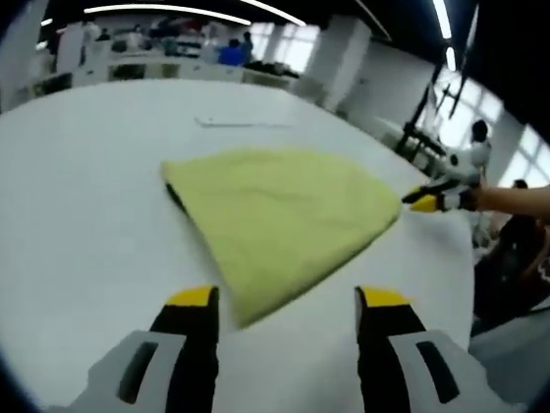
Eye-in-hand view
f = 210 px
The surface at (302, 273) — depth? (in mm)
The camera is 175 millimeters from the surface at (302, 273).
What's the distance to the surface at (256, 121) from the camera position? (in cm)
About 47.8 centimeters.
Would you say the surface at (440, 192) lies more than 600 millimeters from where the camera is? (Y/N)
N
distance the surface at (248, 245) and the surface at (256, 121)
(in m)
0.383 meters or so.
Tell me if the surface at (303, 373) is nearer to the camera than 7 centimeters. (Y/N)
N
